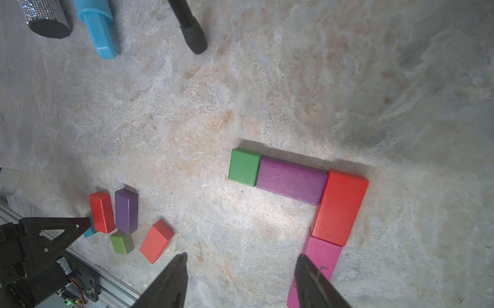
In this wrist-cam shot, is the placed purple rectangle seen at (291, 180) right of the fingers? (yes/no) Yes
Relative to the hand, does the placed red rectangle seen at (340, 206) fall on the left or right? Pretty sure it's right.
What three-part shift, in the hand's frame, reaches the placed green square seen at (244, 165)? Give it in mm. Move the gripper 3 mm right, 6 mm up and 92 mm forward.
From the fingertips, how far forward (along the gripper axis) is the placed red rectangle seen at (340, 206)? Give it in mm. Close to 57 mm.
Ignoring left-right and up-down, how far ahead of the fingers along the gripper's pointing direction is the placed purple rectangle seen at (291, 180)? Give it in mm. I'd say 75 mm.
